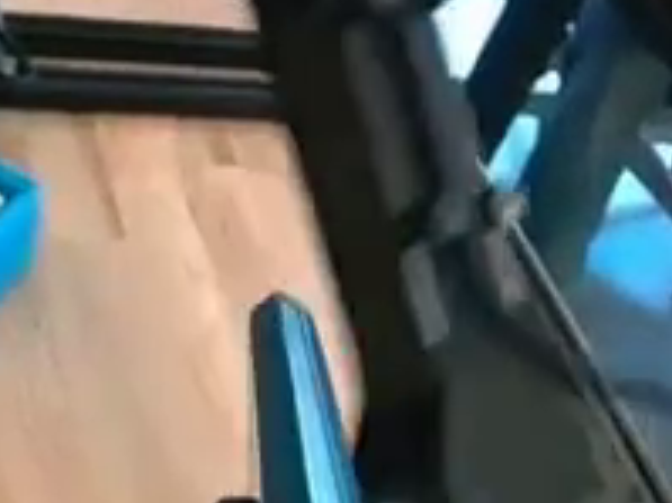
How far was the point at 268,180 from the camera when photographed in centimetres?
70.6

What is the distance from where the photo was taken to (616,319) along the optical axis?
211.2 cm

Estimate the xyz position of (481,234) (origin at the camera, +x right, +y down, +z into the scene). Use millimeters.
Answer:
(40, -4, 318)

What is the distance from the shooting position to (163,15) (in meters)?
0.79

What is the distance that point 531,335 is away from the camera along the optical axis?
1.041ft

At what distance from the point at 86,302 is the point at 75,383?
0.06 m

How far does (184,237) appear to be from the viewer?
640mm

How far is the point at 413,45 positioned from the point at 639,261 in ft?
6.68

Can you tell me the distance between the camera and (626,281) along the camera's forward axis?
2207 millimetres

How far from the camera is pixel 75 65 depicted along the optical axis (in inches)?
27.78

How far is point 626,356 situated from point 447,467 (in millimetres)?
1832

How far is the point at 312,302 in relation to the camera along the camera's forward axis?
2.091 ft

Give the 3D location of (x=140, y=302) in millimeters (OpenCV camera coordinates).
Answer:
(-108, 28, 592)

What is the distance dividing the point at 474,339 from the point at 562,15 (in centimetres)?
122.6

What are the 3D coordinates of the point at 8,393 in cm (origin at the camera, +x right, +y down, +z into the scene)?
(-16.0, 6.9, 51.7)

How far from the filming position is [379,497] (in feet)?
0.98

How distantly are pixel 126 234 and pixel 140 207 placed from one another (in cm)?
2.7

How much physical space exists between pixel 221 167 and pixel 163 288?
4.81 inches
